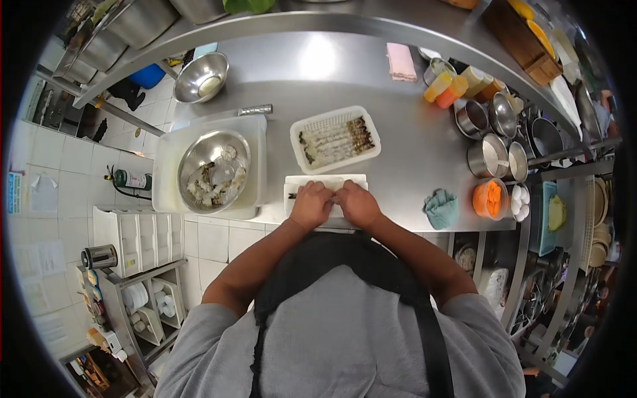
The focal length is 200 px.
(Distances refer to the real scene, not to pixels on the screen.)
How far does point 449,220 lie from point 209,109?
0.910m

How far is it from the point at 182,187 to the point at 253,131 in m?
0.272

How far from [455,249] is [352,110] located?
123.9cm

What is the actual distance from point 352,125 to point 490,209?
1.841 feet

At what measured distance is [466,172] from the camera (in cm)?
60.8

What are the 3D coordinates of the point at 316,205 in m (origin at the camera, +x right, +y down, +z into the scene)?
(-0.002, 0.026, 0.500)

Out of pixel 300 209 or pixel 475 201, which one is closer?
pixel 300 209

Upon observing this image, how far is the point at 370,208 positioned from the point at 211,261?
1.442 metres

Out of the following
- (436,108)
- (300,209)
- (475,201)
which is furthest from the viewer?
(436,108)

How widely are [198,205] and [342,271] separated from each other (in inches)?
17.51

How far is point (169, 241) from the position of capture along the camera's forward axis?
1202 millimetres

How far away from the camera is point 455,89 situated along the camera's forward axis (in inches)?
19.14

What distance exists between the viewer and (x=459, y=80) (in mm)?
449

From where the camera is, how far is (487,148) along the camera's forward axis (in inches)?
20.98

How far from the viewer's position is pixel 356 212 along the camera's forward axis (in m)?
0.475

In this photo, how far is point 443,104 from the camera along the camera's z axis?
0.586 meters

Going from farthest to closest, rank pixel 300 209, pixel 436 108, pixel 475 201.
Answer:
1. pixel 436 108
2. pixel 475 201
3. pixel 300 209

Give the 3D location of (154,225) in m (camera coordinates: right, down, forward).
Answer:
(-1.095, 0.209, 1.038)

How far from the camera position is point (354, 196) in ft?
1.596

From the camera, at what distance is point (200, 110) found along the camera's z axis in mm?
624

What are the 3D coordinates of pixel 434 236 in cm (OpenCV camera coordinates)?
(87.6, 31.5, 132.4)
